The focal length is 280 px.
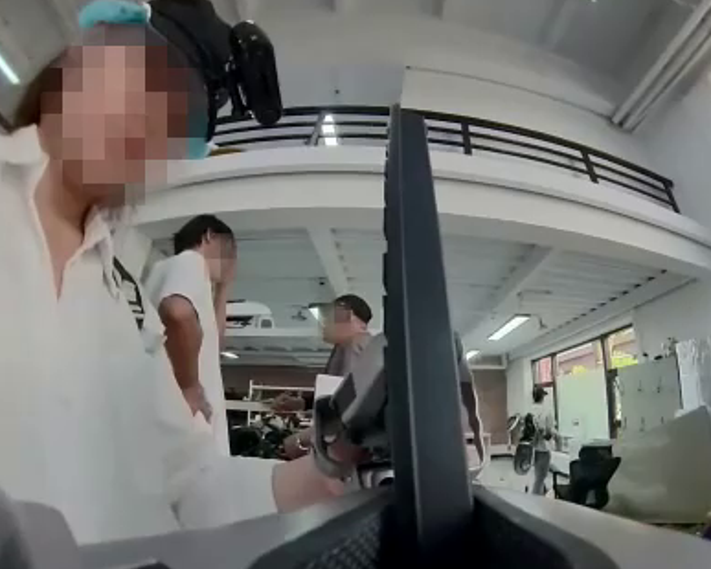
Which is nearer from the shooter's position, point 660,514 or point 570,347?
point 660,514

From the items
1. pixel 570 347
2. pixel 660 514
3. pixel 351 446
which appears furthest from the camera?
pixel 570 347

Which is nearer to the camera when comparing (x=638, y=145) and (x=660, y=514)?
(x=660, y=514)

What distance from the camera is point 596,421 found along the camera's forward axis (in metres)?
2.813

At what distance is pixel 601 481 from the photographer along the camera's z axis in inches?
57.34

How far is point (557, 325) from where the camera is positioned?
394.0 centimetres

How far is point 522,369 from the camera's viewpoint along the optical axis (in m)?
4.267

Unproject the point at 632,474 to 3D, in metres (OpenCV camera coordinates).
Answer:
(2.732, 1.836, 1.442)

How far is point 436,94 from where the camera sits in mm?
2766

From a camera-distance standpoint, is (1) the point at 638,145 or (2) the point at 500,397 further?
(2) the point at 500,397

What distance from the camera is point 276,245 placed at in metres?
2.929

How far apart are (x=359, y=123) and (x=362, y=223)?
3.868ft

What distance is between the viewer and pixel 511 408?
414.3 centimetres

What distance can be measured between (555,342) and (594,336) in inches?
29.67

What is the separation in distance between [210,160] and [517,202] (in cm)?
233.2

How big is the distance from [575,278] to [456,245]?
162.5cm

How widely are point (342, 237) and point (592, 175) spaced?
8.313ft

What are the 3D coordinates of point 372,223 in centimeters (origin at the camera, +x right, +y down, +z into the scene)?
(11.0, -44.2, 204.4)

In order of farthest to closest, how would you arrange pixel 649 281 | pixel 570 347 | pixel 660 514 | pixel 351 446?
pixel 570 347, pixel 649 281, pixel 660 514, pixel 351 446

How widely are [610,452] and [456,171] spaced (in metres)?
2.773

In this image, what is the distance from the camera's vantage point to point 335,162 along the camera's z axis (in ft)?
6.449

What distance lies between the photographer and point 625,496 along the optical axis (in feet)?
4.585

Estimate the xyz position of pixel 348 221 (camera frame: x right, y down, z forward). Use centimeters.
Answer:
(-5.8, -45.2, 205.7)
